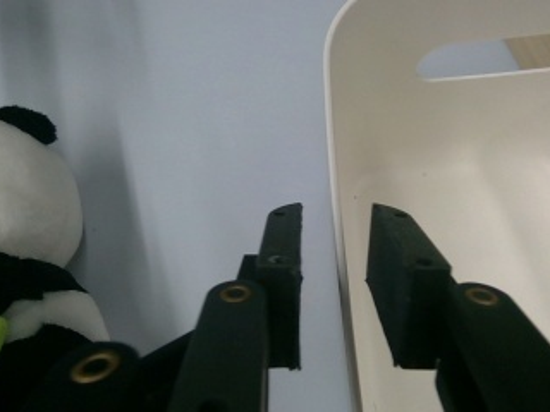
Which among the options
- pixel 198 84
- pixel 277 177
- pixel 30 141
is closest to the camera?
pixel 30 141

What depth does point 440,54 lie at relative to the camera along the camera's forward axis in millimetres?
288

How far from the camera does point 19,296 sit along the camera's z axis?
0.17 m

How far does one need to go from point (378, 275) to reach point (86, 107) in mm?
291

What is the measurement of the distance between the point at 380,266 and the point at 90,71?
1.024 ft

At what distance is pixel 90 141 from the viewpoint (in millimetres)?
293

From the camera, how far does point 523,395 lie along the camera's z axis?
0.05 meters

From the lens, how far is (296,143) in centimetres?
27.5

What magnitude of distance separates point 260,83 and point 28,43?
206 mm

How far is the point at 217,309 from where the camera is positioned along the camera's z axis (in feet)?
0.21

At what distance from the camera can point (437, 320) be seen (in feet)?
0.23

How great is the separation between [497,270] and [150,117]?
0.27 meters

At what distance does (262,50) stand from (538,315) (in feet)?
0.89

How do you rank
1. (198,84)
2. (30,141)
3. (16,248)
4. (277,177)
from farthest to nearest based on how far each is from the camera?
1. (198,84)
2. (277,177)
3. (30,141)
4. (16,248)

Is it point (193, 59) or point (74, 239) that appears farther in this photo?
point (193, 59)

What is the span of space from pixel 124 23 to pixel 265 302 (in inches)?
13.26

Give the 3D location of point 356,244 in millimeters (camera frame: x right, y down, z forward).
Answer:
(54, 26, 244)

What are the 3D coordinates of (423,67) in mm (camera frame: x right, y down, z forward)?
(117, -109, 286)

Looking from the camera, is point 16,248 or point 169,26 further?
point 169,26

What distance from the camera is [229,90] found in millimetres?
294

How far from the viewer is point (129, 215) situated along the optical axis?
27.1cm

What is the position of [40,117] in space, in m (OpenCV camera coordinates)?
(-0.141, -0.053, 0.233)

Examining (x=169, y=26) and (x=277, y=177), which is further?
(x=169, y=26)
